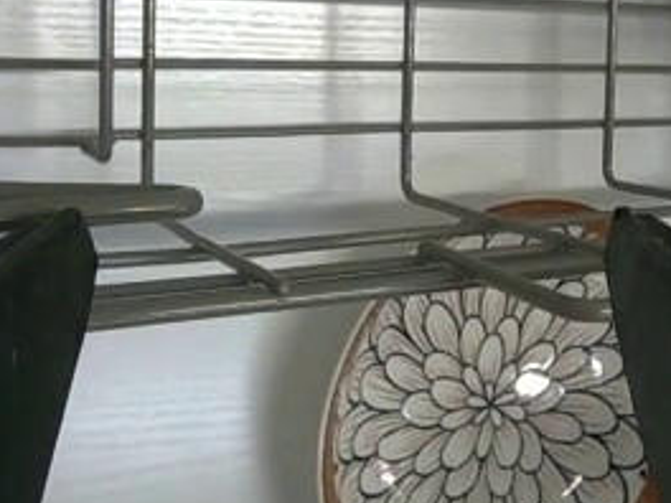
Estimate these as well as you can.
- Tell me the distance between the spot at pixel (72, 298) and the spot at pixel (255, 92).
1) 22 inches 2) 5 inches 3) 11 inches 4) 47 inches
- 3
- the depth at the spot at pixel (329, 148)?
1) 17 inches 2) 5 inches 3) 33 inches 4) 9 inches
- 1
- Estimate how far from the lens the spot at pixel (255, 92) is.
1) 8 inches 2) 16 inches
- 2
- Which of the spot at pixel (313, 387) or the spot at pixel (59, 107) is the shorter distance from the camera?
1) the spot at pixel (59, 107) 2) the spot at pixel (313, 387)
- 1
- Of the spot at pixel (529, 422) and the spot at pixel (72, 298), which lies nearer to the camera?
1) the spot at pixel (72, 298) 2) the spot at pixel (529, 422)
- 1
- how about the spot at pixel (583, 186), is it farther than 8 inches from the camera
1) No 2) Yes
- 2
- Say how far the spot at pixel (329, 148) is from the spot at pixel (59, 107).
1) 2 inches 2) 7 inches 3) 5 inches 4) 3 inches
- 3
